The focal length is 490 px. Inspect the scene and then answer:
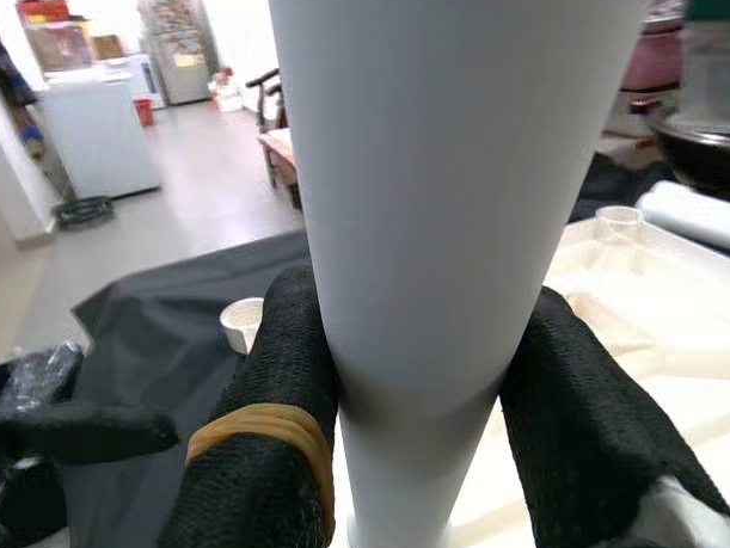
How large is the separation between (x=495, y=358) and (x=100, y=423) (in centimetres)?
18.1

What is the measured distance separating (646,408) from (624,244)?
21.31 inches

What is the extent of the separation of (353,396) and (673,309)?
46.6 centimetres

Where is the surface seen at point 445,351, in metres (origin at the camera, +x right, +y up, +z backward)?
(0.010, -0.010, -0.062)

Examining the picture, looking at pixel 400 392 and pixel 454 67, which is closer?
pixel 454 67

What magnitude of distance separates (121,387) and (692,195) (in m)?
0.688

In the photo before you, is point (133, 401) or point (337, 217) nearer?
point (337, 217)

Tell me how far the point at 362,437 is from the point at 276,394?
29 millimetres

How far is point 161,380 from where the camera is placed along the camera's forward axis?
1.540 ft

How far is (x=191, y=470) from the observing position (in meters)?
0.057

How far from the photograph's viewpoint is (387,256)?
5.6 cm

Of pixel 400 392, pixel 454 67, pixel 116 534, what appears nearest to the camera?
pixel 454 67

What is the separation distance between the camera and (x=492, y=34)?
0.044 metres

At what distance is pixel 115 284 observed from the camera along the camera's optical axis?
671 millimetres

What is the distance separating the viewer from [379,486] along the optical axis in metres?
0.095

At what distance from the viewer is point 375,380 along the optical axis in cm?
6.8

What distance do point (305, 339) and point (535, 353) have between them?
0.113ft

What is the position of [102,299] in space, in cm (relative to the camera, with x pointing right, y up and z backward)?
(-36.4, -3.5, -67.0)

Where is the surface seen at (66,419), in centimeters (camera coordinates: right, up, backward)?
(-12.0, -5.9, -19.5)

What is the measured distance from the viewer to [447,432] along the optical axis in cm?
7.7

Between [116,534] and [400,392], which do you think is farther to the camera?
[116,534]

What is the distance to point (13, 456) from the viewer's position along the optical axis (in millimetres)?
193

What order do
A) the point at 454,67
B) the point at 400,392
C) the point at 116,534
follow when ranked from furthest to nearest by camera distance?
1. the point at 116,534
2. the point at 400,392
3. the point at 454,67
